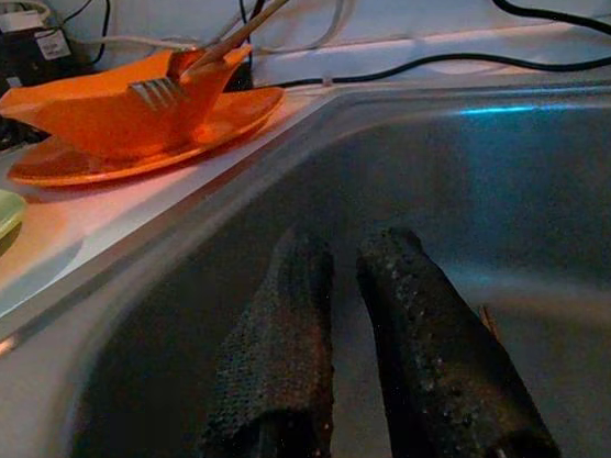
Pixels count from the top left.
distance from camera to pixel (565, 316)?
About 0.345 m.
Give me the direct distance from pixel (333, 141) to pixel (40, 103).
About 0.196 m.
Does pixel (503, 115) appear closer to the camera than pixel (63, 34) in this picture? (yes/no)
Yes.
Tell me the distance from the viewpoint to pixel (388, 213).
About 0.354 m.
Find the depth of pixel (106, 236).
About 0.241 m.
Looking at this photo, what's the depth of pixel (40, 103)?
About 0.280 m.
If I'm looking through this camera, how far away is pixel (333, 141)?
About 0.325 m.
